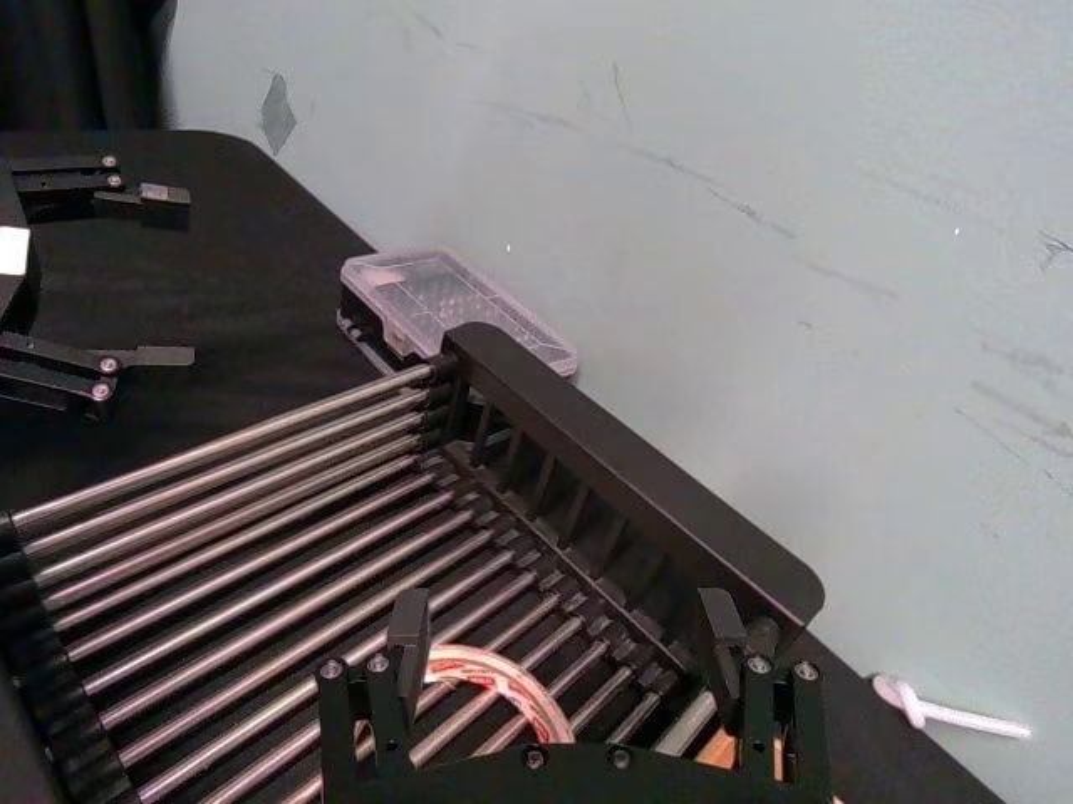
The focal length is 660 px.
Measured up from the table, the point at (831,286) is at 0.16 meters.
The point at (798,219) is 0.18 meters above the table.
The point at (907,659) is 0.02 meters above the table.
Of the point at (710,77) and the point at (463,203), the point at (463,203) is lower.
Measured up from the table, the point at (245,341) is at 0.00 meters.
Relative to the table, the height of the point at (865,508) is 0.08 meters.
